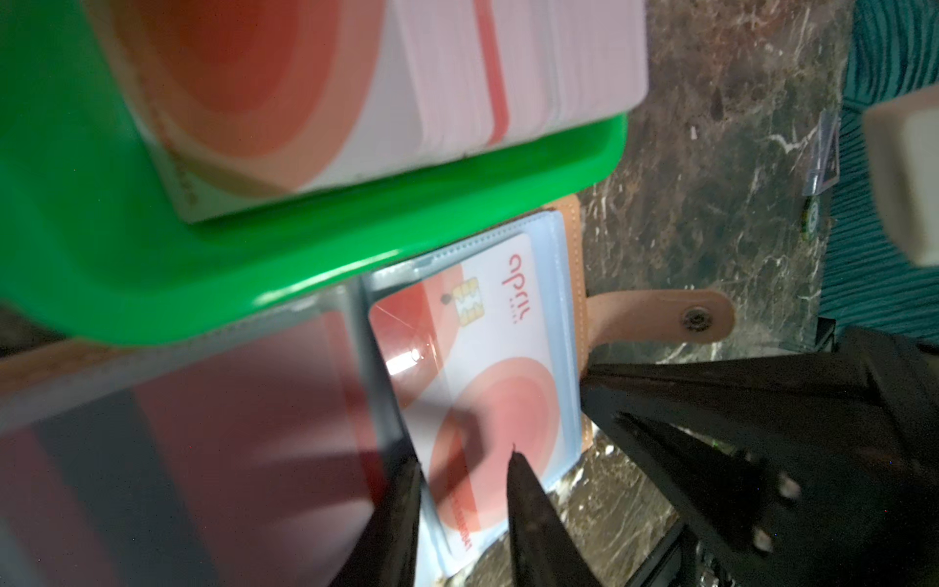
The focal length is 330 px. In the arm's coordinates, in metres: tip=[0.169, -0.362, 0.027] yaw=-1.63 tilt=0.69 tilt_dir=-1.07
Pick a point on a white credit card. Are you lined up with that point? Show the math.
White credit card: at (487, 387)
Where the gripper would land, going straight down: (454, 465)
Gap right in the picture ≈ 0.012 m
Gap up in the picture ≈ 0.020 m
Picture right, in the arm's axes = (cos(yaw), sin(yaw)) = (cos(-1.63), sin(-1.63)) = (-0.059, -0.998)
Picture up, in the arm's axes = (-sin(yaw), cos(yaw)) = (0.998, -0.059)
Move = gap right · picture right + gap up · picture up = 0.012 · (-0.059, -0.998) + 0.020 · (0.998, -0.059) = (0.019, -0.013) m
New position = tip + move = (0.169, -0.362) + (0.019, -0.013) = (0.188, -0.375) m
Distance to move = √(0.019² + (-0.013)²) = 0.023 m
Lined up (within 0.02 m)? 0.023 ≥ 0.02, so no
